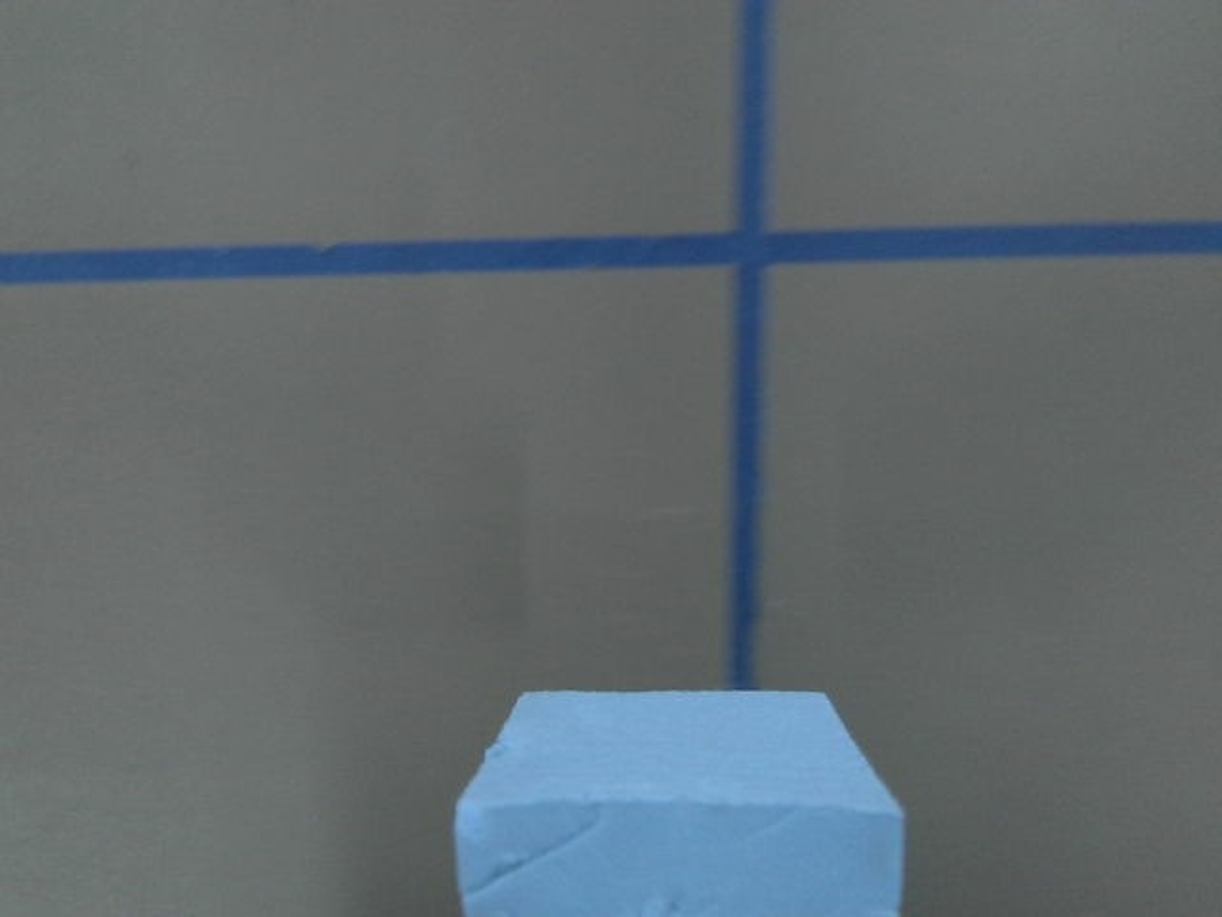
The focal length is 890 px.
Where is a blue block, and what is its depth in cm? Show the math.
Pixel: (676, 803)
Endpoints: (459, 804), (896, 804)
Size in the image = 896 − 459 = 437 px
Physical size ≈ 6.4 cm
Depth = focal length × physical size ÷ size in the image = 890 × 6.4 ÷ 437 = 13.0 cm
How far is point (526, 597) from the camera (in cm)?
29.2
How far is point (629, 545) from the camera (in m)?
0.291
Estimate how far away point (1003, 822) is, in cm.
29.2
